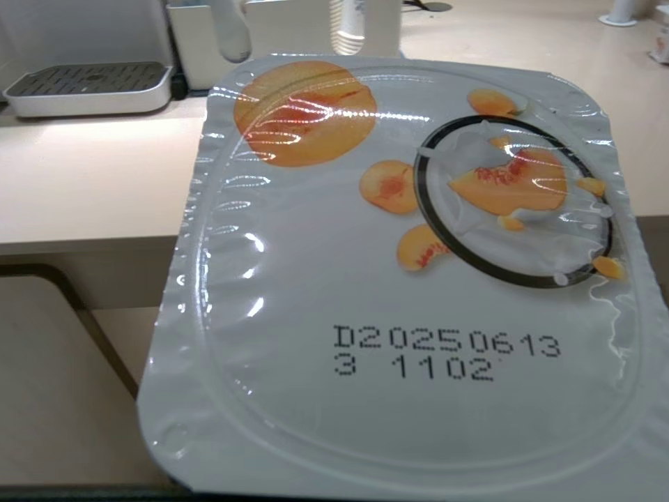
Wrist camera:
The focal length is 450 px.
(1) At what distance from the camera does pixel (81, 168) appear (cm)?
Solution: About 46.9 cm.
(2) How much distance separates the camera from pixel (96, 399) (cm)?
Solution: About 56.6 cm from the camera.
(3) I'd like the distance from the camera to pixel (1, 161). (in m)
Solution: About 0.484 m from the camera.
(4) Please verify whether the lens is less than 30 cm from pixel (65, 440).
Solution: No.
